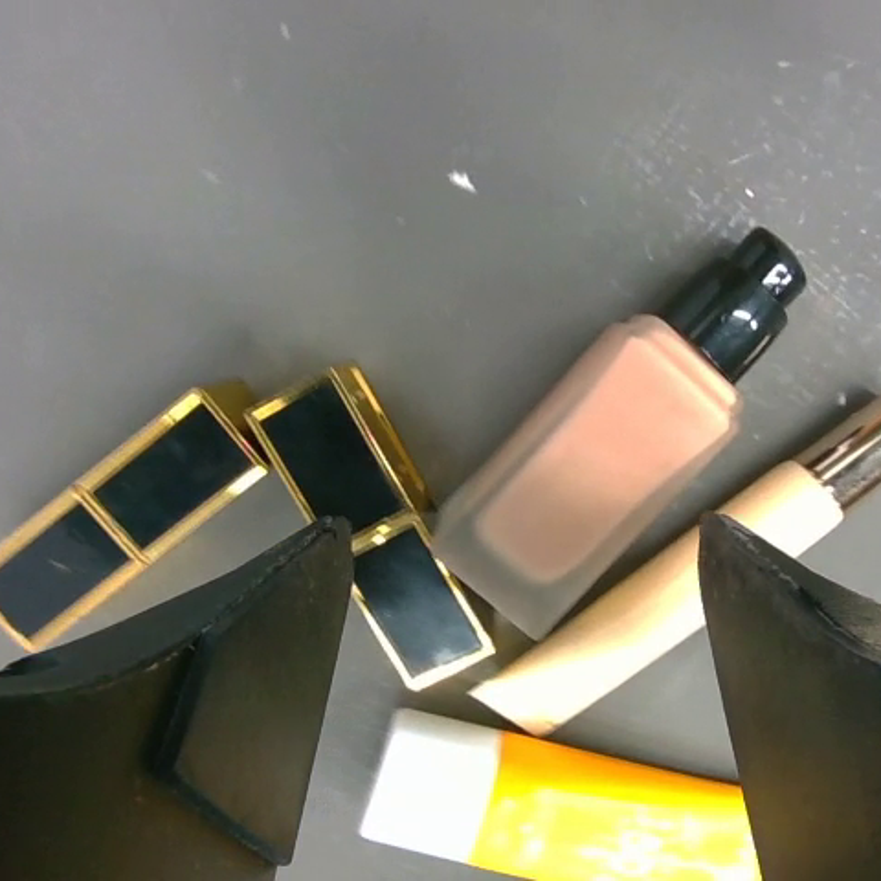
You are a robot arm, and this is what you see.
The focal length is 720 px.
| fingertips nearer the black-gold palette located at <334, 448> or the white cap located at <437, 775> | the black-gold palette |
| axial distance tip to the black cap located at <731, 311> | 0.037 m |
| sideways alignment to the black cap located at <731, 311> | right by 0.044 m |
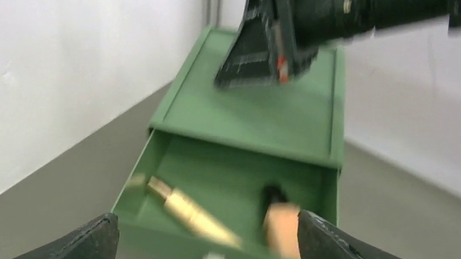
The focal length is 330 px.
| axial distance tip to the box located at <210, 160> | 0.176 m |
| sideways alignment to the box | right by 0.004 m |
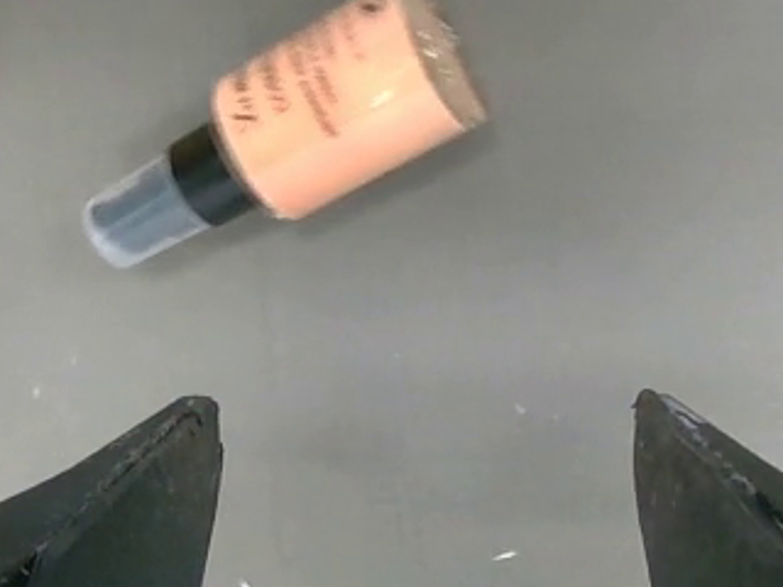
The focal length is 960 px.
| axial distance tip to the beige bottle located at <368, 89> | 0.079 m |
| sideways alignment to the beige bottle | left by 0.012 m |
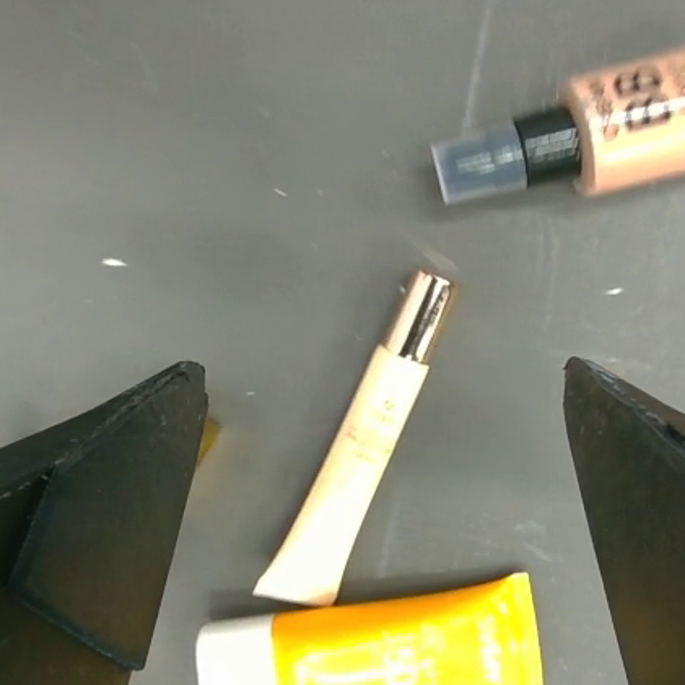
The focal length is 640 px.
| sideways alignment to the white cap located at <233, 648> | left by 0.050 m |
